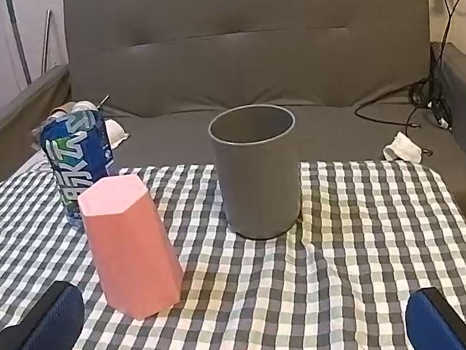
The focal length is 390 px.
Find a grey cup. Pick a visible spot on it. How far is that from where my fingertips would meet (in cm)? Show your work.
Where the fingertips would meet: pixel (250, 281), depth: about 12.9 cm
Grey cup: pixel (255, 151), depth: about 28.6 cm
Forward = object depth - fingertip depth = 28.6 - 12.9 = 15.7 cm
Right of the fingertips: about 0.5 cm
Down from the fingertips: about -5.4 cm
Distance = sqrt(forward^2 + right^2 + down^2) = sqrt(15.7^2 + 0.5^2 + (-5.4)^2) = 16.6 cm
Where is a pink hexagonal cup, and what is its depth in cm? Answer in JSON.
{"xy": [137, 261], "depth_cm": 25.3}
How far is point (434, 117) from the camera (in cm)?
96.8
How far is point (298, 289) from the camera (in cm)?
28.8
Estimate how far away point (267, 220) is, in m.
0.327
